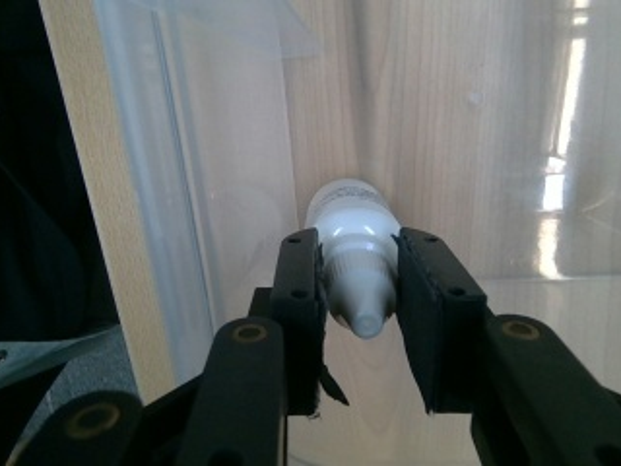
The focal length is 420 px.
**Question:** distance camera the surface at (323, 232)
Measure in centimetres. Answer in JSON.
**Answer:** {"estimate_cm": 10.4}

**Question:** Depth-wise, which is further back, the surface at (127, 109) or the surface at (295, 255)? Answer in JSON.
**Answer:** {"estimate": "surface at (127, 109)"}

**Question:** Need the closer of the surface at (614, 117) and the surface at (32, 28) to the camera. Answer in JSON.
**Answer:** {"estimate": "surface at (614, 117)"}

